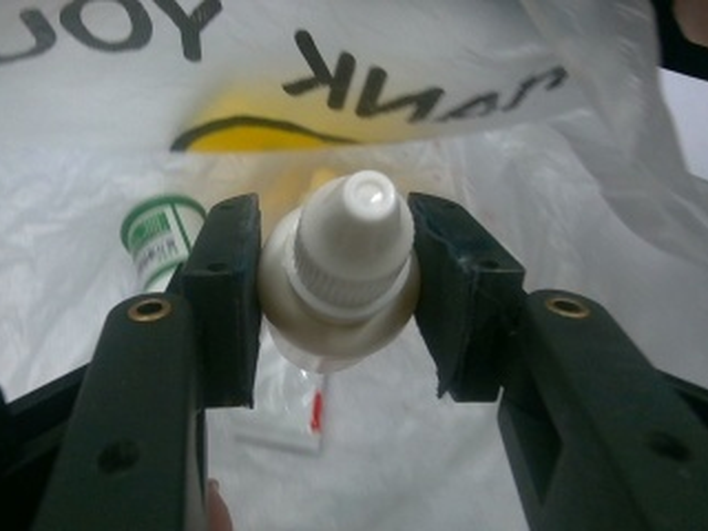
The actual distance between the green-labelled bottle at pixel (160,233) and the surface at (370,271) is close to 0.132 m.
The camera sees the small white bottle at pixel (341,271) at a depth of 0.085 m.
From where the picture was taken, the green-labelled bottle at pixel (160,233) is about 0.188 m away.
From where the picture was taken, the surface at (569,191) is about 0.262 m away.
The camera sees the surface at (21,286) at a depth of 0.206 m.
The difference in camera distance, the surface at (155,162) minus the surface at (370,271), is 0.171 m.
